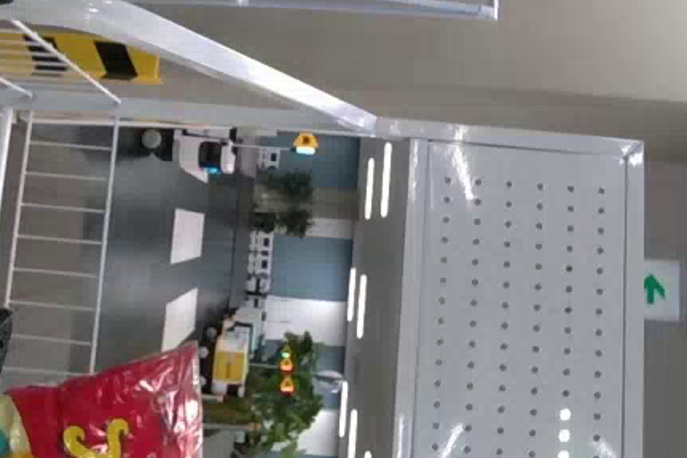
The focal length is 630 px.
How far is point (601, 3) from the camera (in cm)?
154.2
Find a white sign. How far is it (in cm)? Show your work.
Position in the image: (663, 273)
Edges: (662, 260), (662, 319)
Size in the image = 319 − 260 = 59 px
Physical size ≈ 22.0 cm
Distance = focal length × physical size / size in the image = 630 × 22.0 / 59 = 234.9 cm
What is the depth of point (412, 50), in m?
1.555
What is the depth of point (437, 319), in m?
0.496
